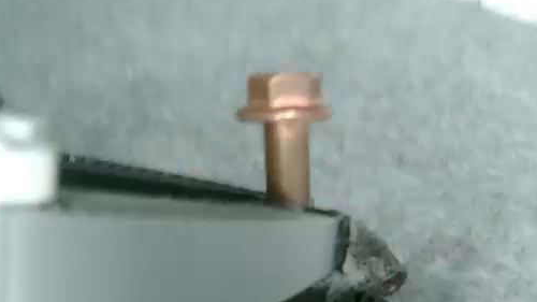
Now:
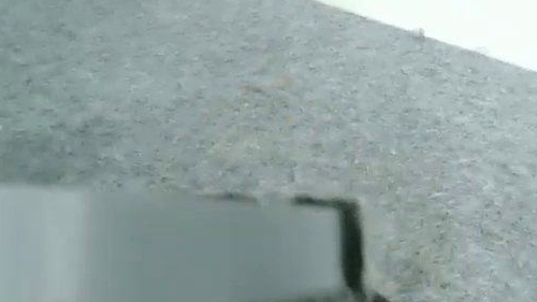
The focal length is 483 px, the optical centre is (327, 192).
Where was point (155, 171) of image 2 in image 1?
[202, 134]
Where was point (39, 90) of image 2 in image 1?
[90, 45]
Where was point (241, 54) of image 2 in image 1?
[290, 16]
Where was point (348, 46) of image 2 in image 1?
[401, 12]
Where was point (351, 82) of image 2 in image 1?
[404, 50]
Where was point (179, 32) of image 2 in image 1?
out of view
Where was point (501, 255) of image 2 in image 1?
out of view
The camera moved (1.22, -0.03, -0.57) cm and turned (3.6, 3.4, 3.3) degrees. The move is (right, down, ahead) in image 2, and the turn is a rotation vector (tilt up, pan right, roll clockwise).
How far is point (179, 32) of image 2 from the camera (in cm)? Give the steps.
Same point in image 1: out of view, so can't triangulate
Depth by eye ≈ 45.6 cm
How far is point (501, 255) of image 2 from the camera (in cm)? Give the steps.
Same point in image 1: out of view, so can't triangulate
Depth by eye ≈ 26.5 cm
